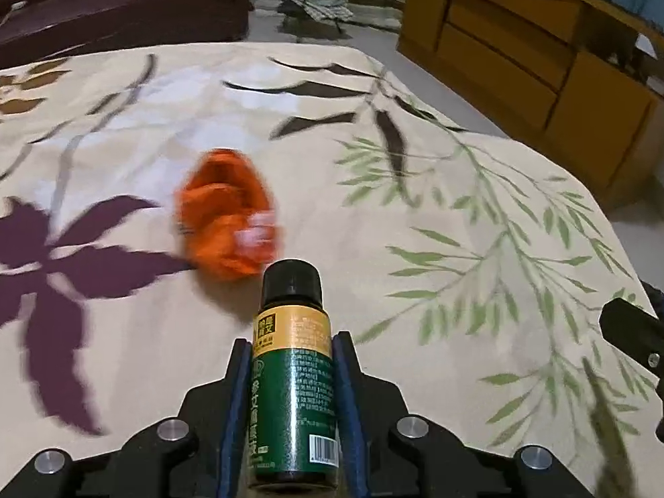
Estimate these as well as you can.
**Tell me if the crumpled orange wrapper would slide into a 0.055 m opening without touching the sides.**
yes

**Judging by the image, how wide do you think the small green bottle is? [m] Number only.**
0.022

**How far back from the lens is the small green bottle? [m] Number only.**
0.098

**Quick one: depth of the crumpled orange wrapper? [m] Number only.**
0.154

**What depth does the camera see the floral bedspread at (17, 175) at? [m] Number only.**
0.205

